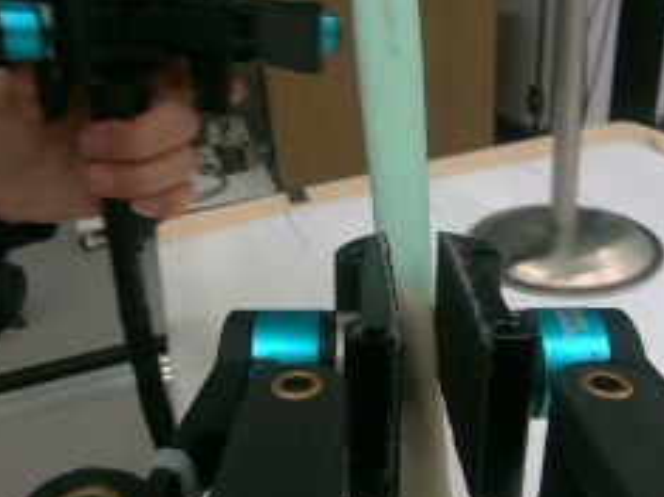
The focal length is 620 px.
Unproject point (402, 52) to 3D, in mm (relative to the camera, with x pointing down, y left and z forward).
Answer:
(-37, -13, 116)

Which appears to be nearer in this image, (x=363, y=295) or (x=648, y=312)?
(x=363, y=295)

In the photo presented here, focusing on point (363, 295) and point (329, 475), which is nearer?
point (329, 475)

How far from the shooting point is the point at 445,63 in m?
2.008

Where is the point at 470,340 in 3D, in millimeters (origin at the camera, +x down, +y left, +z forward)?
(12, -19, 82)

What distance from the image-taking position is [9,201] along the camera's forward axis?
31.0cm

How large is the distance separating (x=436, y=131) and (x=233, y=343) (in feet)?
6.893

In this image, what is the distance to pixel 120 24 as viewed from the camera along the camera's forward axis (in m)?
0.240

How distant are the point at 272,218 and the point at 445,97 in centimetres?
160.9

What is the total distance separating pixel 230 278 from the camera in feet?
1.622

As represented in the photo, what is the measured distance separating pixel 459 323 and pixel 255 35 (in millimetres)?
170

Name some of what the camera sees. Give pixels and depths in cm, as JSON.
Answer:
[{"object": "utensil", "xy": [394, 139], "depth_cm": 10.8}]

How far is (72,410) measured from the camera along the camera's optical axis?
1.378 m

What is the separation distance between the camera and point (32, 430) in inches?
52.57

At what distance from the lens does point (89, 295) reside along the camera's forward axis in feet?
6.128

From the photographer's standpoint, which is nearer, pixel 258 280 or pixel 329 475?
pixel 329 475

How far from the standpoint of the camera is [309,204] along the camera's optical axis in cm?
61.0

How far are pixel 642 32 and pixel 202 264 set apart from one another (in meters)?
1.261
